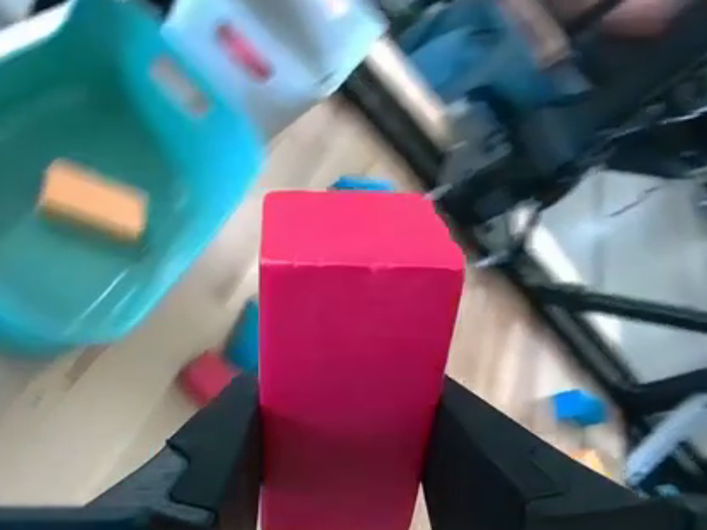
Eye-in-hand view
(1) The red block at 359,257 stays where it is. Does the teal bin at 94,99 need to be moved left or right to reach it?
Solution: right
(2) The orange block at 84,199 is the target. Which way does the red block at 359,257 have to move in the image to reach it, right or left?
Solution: left
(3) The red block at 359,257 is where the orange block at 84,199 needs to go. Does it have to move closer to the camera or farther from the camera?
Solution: closer
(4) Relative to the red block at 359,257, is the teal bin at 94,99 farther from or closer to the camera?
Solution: farther
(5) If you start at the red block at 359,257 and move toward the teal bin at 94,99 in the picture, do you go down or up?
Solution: up
